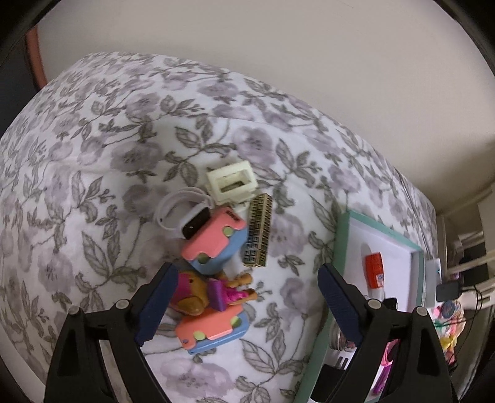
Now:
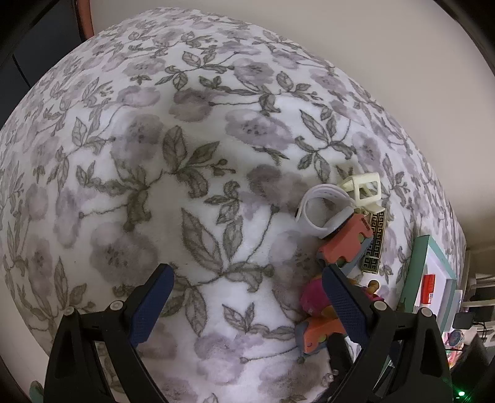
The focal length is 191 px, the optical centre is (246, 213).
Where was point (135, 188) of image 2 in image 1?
[58, 222]
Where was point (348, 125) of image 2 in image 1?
[227, 125]
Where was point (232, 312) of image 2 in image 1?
hidden
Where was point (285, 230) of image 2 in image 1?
[152, 236]
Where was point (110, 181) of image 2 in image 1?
[45, 220]
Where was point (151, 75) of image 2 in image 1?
[69, 131]
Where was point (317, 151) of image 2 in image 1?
[186, 159]
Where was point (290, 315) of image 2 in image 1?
[168, 312]
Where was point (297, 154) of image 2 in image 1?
[164, 168]
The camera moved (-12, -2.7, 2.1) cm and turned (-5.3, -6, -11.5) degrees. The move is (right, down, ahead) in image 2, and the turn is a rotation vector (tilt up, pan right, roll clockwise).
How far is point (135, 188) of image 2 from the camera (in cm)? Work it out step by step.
In image 1: (58, 222)
Lens distortion: too large to triangulate
Estimated depth ≈ 15.7 cm
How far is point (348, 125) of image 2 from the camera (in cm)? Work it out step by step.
In image 1: (227, 125)
Lens distortion: too large to triangulate
Estimated depth ≈ 22.5 cm
